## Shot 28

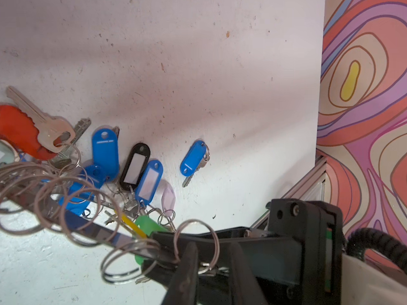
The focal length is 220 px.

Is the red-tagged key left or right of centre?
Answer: left
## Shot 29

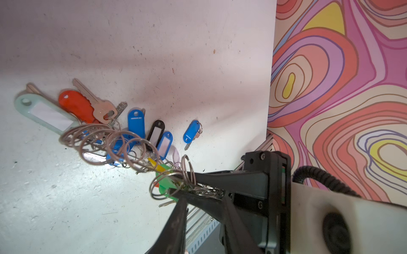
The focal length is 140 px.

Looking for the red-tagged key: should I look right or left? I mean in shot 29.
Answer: left
